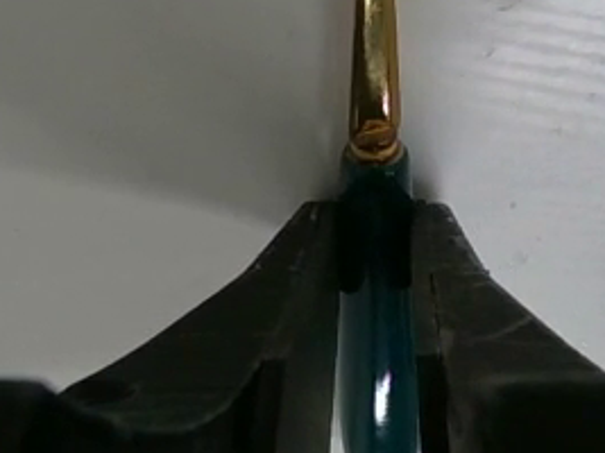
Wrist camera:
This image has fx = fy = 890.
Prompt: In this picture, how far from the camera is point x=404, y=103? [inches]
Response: Roughly 5.3 in from the viewpoint.

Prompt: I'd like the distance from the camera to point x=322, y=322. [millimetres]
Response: That's 114 mm.

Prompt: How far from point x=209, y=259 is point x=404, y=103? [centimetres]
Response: I get 4.6 cm.

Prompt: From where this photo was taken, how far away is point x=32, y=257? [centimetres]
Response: Its depth is about 15.7 cm.

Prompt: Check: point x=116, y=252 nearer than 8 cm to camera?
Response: No

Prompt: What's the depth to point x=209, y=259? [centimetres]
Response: I'd say 15.8 cm.

